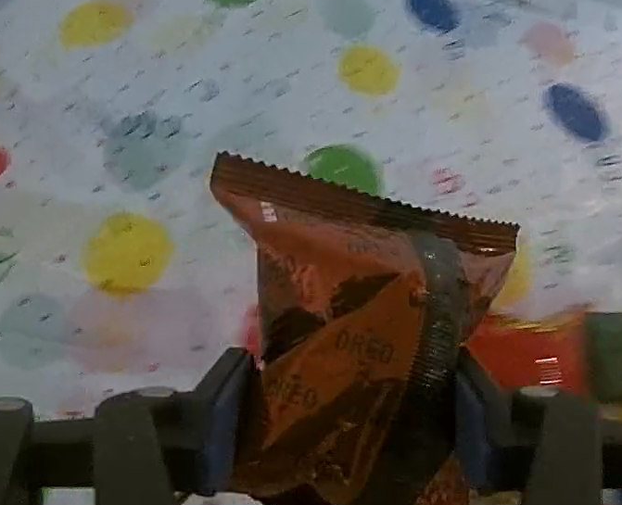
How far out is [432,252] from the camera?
141mm

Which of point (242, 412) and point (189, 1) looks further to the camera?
point (189, 1)

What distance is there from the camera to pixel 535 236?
0.354 m

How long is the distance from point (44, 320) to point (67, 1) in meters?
0.227

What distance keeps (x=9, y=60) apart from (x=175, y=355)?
210mm

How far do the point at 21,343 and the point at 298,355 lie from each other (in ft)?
0.596

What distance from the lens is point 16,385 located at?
0.853ft

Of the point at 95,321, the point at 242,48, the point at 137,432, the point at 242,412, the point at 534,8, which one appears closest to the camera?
the point at 137,432

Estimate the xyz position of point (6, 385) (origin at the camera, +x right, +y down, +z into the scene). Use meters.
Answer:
(-0.124, 0.055, 0.259)

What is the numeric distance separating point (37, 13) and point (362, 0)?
21.6 centimetres

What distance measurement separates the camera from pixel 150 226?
12.49 inches

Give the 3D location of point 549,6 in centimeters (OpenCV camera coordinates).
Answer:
(18.2, -18.7, 48.5)

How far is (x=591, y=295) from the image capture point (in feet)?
1.107

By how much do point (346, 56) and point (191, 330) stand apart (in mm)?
206

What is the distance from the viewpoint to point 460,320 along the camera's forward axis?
13.1cm

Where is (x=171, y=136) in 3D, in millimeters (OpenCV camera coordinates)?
(-73, -59, 351)

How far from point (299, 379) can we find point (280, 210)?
3.9 centimetres

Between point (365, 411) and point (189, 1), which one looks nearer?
point (365, 411)

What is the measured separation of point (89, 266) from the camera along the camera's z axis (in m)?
0.298

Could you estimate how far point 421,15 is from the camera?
17.70 inches

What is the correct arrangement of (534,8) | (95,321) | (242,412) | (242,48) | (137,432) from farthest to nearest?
(534,8) > (242,48) > (95,321) > (242,412) > (137,432)

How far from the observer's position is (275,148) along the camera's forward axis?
35.9 cm
